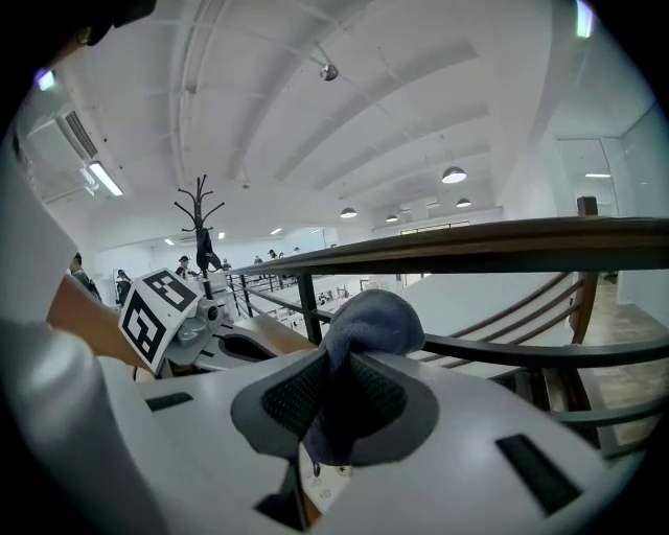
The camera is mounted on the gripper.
Determine whether the spot at pixel (450, 256) is located at a distance greater than 20 inches from the camera. (Y/N) -> N
What is the distance between the camera and the dark blue cloth @ (360, 324)? Tell me briefly. -> Maybe 4.0 inches.
Out of the spot at pixel (435, 157) and the spot at pixel (378, 185), which one is the farther away? Tell me briefly. -> The more distant is the spot at pixel (378, 185).
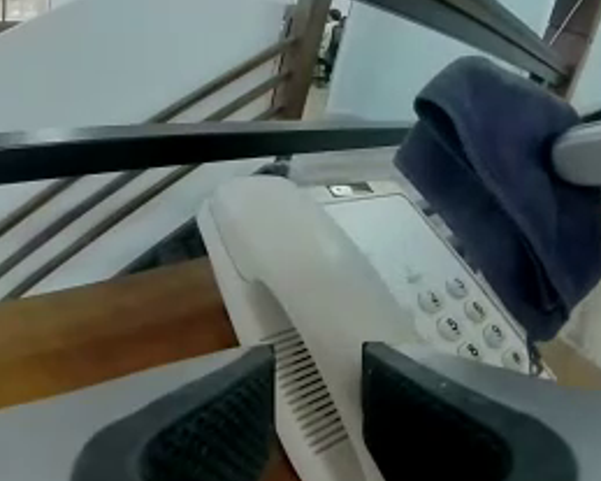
Determine whether the cloth @ (504, 182) is located at a distance greater than 10 inches from the camera. (Y/N) -> N
What is the distance between the camera and the spot at pixel (175, 303)? Tell me briefly. -> Maybe 10.5 inches.
Out of the spot at pixel (428, 56) and the spot at pixel (525, 296), which one is the farther away? Tell me briefly. -> The more distant is the spot at pixel (428, 56).
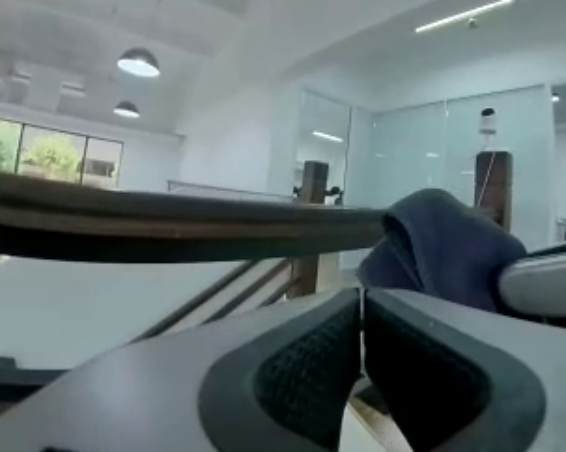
Determine whether the spot at pixel (204, 223) is located at a distance greater than 7 inches from the camera. (Y/N) -> Y
What is the distance between the camera and the spot at pixel (544, 96)? Tell me briefly. -> Maybe 88.6 inches.
Out of the spot at pixel (176, 247) and the spot at pixel (142, 58), which one is the farther away? Tell me briefly. -> The more distant is the spot at pixel (142, 58).
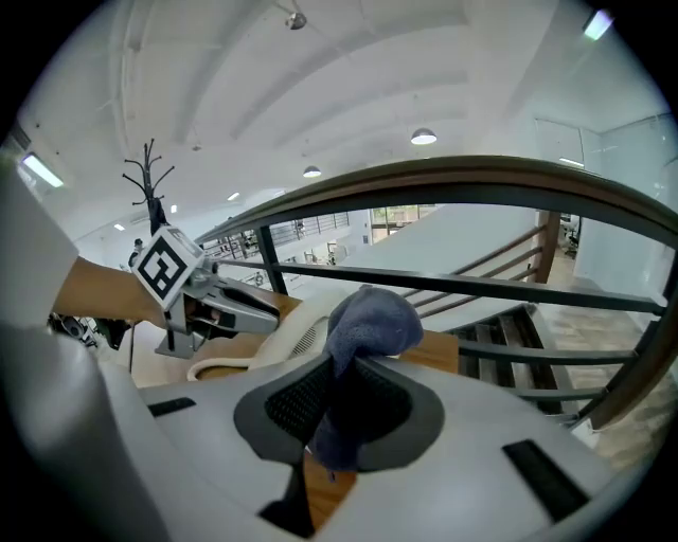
Determine whether the dark blue cloth @ (369, 317) is located at a distance greater than 2 inches from the camera. (Y/N) -> Y
What is the distance between the camera and the spot at pixel (466, 353)? Tell me briefly. -> Maybe 12.2 inches.
Out of the spot at pixel (337, 143) and the spot at pixel (291, 369), which one is the farther away? Tell me briefly. -> The more distant is the spot at pixel (337, 143).
